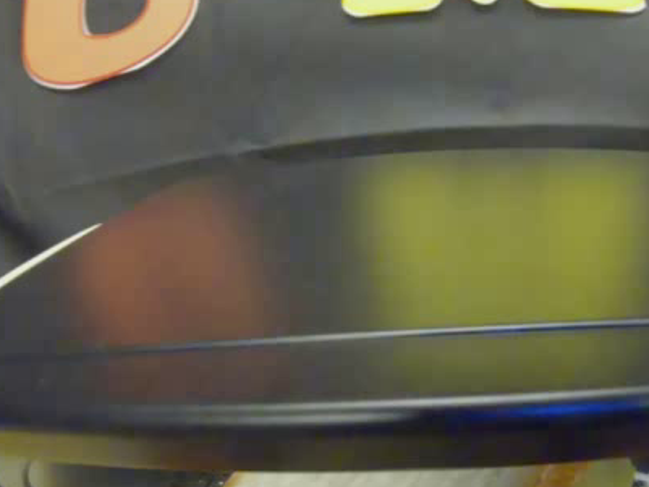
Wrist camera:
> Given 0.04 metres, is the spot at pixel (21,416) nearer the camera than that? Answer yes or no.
No.
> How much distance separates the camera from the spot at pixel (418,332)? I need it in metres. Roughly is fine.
Somewhere near 0.09 metres.
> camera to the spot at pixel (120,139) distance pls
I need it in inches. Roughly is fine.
Approximately 24 inches.
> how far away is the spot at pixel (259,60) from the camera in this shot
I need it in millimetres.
The depth is 550 millimetres.
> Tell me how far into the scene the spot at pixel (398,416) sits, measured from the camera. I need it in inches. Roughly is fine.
The spot at pixel (398,416) sits about 3 inches away.
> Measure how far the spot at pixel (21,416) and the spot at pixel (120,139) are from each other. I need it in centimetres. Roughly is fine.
Estimated: 58 centimetres.
